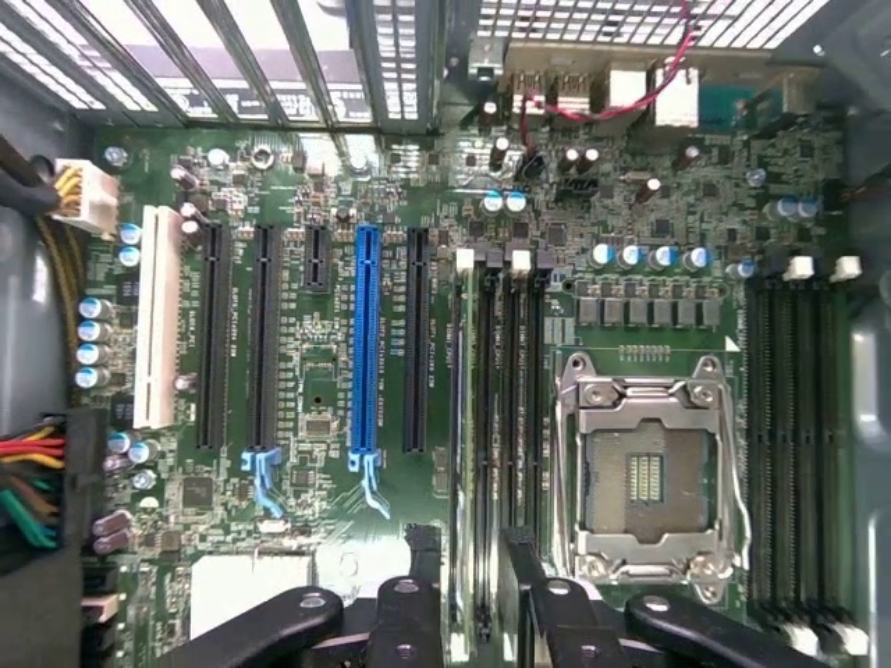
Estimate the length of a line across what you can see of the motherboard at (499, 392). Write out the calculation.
Real size: about 32.1 cm
Edge pixels: (83, 401), (843, 386)
Size in the image = sqrt((843 - 83)^2 + (401 - 386)^2) = 760 px
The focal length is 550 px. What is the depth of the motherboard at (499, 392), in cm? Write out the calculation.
Depth = focal length * real size / size in the image = 550 * 32.1 / 760 = 23.2 cm
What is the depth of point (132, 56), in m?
0.180
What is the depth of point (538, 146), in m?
0.235
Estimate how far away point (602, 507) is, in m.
0.227
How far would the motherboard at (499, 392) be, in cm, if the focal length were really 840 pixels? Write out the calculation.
Depth = focal length * real size / size in the image = 840 * 32.1 / 760 = 35.5 cm
